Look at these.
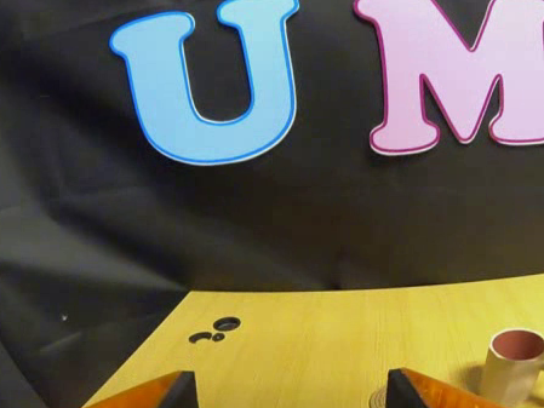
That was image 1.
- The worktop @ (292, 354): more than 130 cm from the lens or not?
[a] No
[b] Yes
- [a]
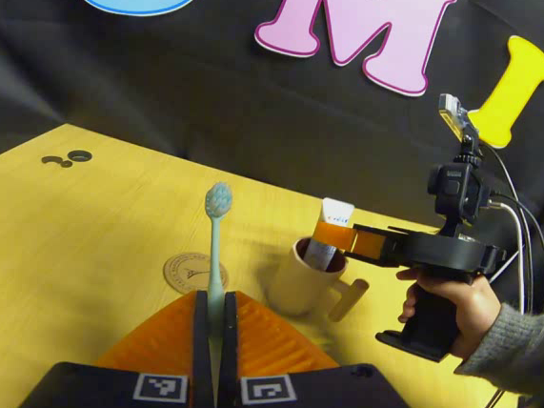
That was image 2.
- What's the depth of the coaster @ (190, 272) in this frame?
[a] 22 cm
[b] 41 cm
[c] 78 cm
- [b]
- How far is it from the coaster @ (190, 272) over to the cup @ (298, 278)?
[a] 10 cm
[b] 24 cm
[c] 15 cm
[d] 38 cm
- [c]
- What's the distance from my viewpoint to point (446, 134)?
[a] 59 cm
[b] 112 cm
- [a]
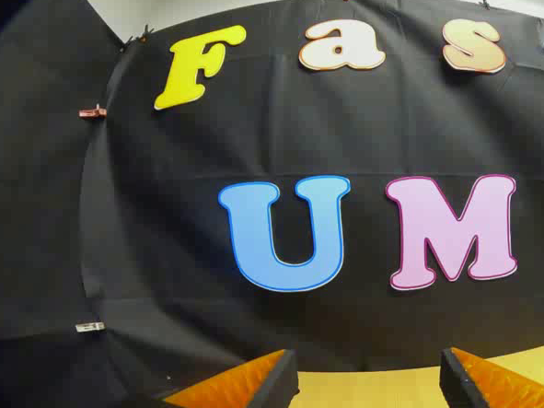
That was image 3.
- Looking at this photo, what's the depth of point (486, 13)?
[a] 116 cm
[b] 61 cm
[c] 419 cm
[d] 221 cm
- [b]
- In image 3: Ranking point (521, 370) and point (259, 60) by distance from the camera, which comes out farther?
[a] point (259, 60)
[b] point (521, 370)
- [a]
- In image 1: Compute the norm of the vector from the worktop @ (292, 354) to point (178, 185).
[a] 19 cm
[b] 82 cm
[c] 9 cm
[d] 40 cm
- [d]
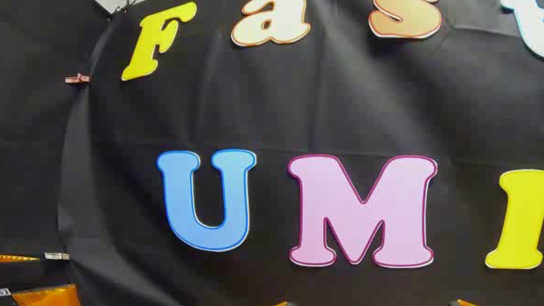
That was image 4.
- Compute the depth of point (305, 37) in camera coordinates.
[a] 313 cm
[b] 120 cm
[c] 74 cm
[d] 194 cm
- [c]
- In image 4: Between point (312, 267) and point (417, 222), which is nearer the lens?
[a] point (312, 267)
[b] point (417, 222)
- [b]
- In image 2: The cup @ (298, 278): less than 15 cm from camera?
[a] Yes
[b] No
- [b]
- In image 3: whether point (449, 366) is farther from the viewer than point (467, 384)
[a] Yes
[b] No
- [a]
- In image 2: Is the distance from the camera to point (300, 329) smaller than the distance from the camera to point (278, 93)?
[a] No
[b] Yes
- [b]
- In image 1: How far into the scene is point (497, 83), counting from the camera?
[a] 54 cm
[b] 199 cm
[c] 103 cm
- [a]
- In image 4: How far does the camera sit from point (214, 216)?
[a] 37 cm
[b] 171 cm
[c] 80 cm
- [c]
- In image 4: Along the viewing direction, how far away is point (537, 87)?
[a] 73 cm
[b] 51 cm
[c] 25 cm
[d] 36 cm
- [b]
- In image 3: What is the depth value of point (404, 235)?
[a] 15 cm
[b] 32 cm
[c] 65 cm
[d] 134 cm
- [c]
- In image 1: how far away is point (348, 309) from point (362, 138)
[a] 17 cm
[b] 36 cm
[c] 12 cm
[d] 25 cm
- [b]
